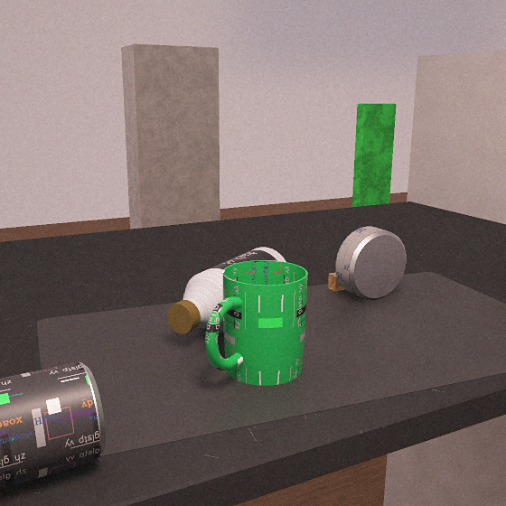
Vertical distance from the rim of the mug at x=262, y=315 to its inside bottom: 0.086 m
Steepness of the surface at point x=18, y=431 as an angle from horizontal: 63 deg
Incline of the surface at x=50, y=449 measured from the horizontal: 89 deg
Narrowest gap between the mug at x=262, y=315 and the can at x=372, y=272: 0.154 m
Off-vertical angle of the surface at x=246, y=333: 1 deg
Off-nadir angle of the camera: 75 deg
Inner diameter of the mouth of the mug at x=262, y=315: 0.071 m
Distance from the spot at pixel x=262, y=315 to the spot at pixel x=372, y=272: 0.249 m
